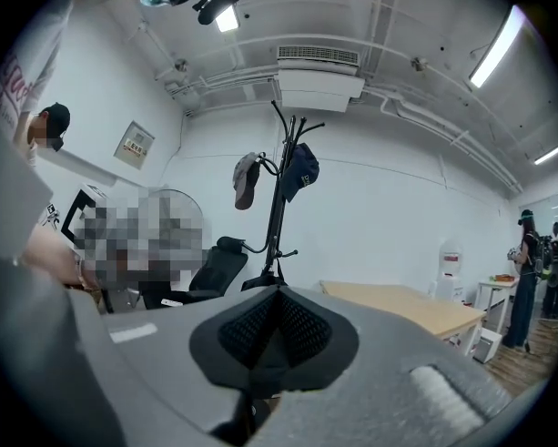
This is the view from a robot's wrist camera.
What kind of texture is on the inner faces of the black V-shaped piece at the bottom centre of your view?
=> A fine grid of small bumps or holes
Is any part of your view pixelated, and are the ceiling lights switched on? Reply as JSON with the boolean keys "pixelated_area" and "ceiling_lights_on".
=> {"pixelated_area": true, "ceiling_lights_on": true}
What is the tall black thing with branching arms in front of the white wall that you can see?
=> A coat rack
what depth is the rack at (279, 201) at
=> ~0.53 m
